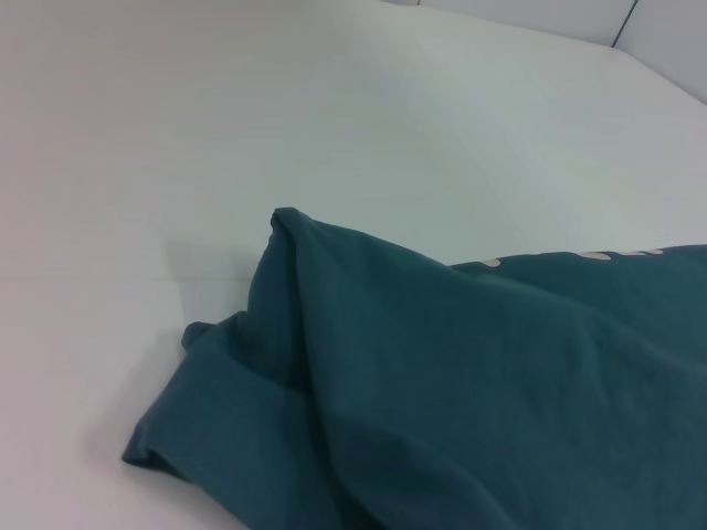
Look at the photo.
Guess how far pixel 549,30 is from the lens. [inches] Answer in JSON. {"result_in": 40.7}
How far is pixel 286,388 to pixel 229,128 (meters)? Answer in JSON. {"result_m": 0.247}
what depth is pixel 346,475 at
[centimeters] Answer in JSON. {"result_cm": 26.4}
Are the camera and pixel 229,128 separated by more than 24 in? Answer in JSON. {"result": false}
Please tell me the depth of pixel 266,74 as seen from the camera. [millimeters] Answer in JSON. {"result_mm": 579}
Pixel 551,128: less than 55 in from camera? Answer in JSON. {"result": true}
